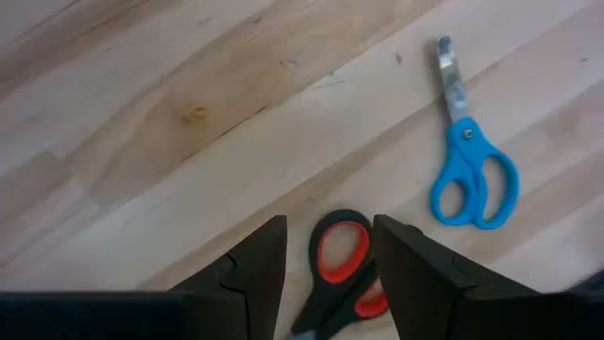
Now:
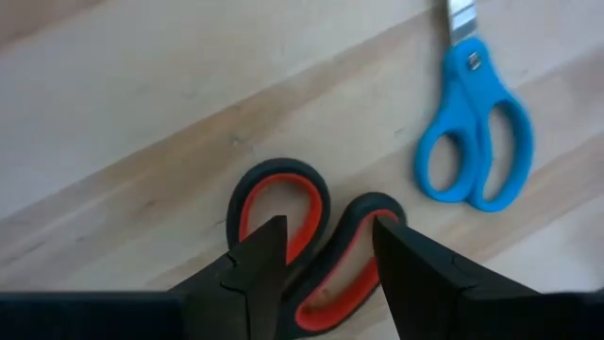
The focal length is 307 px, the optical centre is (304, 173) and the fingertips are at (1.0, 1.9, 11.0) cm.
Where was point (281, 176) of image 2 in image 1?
[341, 223]
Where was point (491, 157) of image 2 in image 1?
[486, 191]
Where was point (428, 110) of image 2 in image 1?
[438, 166]
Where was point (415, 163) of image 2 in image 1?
[430, 202]
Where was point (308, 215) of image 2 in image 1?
[358, 248]
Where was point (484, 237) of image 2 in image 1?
[487, 247]
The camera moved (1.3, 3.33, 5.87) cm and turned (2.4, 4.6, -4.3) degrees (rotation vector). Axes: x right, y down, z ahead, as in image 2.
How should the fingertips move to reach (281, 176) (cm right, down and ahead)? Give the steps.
In image 1: (341, 223)
Lens distortion: small
With the camera's turn undone = (341, 223) rotated by (-2.4, -4.6, 4.3) degrees = (312, 238)
Shift in y = 238 - 176 = 62 px
Pixels from centre = 238 - 173 = 65 px
Depth = (focal length * move down - pixels from centre * move ahead) / shift = (307 * 3.33 - 65 * 5.87) / 62 = (1022.31 - 381.55) / 62 = 640.76 / 62 = 10.3 cm
Right of the camera = (x - centre x) * depth / focal length = (281 - 304) * 10.3 / 307 = -0.8 cm
Down from the camera = (y - centre y) * depth / focal length = (176 - 173) * 10.3 / 307 = 0.1 cm
From the fingertips = (right, down, depth) - fingertips = (-0.8, 0.1, 10.3) - (1.0, 1.9, 11.0) = (-1.8, -1.8, -0.7) cm
Between the fingers? no
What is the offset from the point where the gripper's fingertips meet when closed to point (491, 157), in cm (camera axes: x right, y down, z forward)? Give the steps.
In image 1: (486, 191)
Lens distortion: small
With the camera's turn undone = (486, 191) rotated by (-2.4, -4.6, 4.3) degrees = (453, 215)
Shift in y = 215 - 157 = 58 px
Pixels from centre = 215 - 173 = 42 px
Depth = (focal length * move down - pixels from centre * move ahead) / shift = (307 * 3.33 - 42 * 5.87) / 58 = (1022.31 - 246.54) / 58 = 775.77 / 58 = 13.4 cm
Right of the camera = (x - centre x) * depth / focal length = (491 - 304) * 13.4 / 307 = 8.2 cm
Down from the camera = (y - centre y) * depth / focal length = (157 - 173) * 13.4 / 307 = -0.7 cm
From the fingertips = (right, down, depth) - fingertips = (8.2, -0.7, 13.4) - (1.0, 1.9, 11.0) = (7.2, -2.6, 2.4) cm
Between the fingers? no
